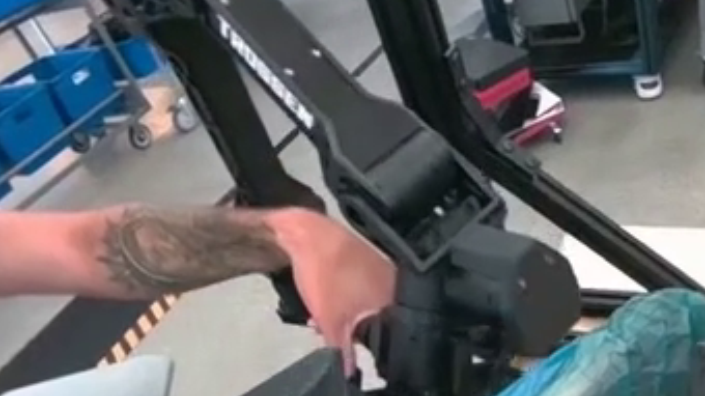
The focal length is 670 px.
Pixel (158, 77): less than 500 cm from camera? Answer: Yes.
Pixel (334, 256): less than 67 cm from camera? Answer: Yes.
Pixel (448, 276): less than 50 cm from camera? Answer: Yes.
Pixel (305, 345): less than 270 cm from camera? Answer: Yes.
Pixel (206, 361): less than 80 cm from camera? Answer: No.
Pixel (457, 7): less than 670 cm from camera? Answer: Yes.
